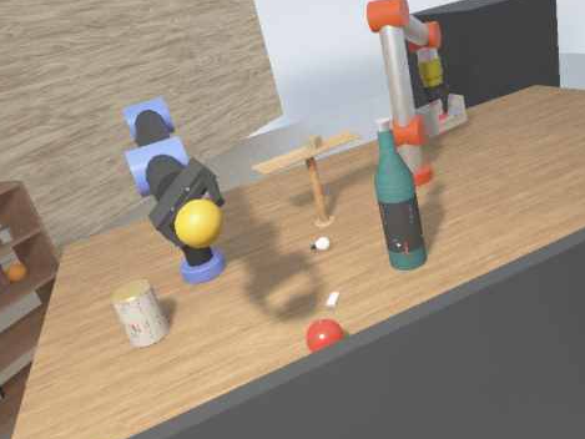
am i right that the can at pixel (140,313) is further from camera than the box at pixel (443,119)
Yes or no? no
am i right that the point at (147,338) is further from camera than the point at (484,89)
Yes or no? no
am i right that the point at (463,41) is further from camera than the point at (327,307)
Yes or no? yes
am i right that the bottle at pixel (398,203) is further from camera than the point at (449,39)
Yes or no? no
